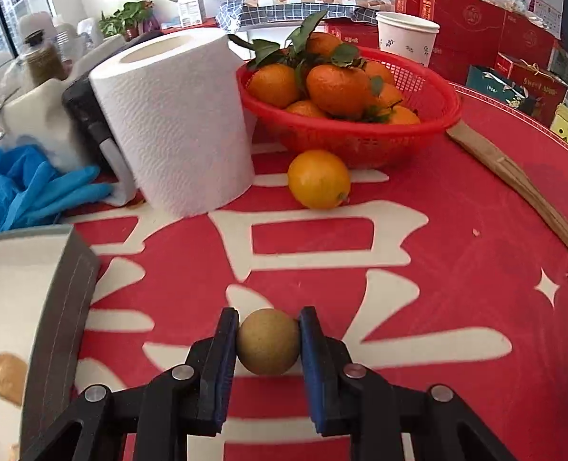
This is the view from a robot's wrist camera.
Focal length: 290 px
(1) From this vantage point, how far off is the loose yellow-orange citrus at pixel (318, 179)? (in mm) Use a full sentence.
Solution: The distance from the camera to the loose yellow-orange citrus at pixel (318, 179) comes out to 158 mm.
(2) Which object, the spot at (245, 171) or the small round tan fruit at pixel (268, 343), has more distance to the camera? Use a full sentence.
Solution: Of the spot at (245, 171) and the small round tan fruit at pixel (268, 343), the one farther from the camera is the spot at (245, 171).
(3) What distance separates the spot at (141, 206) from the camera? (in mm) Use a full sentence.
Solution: Measured from the camera, the spot at (141, 206) is 190 mm away.
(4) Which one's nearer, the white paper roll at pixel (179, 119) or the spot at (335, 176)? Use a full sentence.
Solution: Between the spot at (335, 176) and the white paper roll at pixel (179, 119), the nearer to the camera turns out to be the white paper roll at pixel (179, 119).
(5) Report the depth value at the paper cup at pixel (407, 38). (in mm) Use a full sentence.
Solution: From the lens, the paper cup at pixel (407, 38) is about 238 mm away.
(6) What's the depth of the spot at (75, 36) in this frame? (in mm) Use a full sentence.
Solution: Along the camera's viewing axis, the spot at (75, 36) is 159 mm out.
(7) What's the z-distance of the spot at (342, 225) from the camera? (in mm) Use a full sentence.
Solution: The distance from the camera to the spot at (342, 225) comes out to 169 mm.
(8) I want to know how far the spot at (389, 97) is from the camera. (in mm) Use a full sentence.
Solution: Measured from the camera, the spot at (389, 97) is 199 mm away.
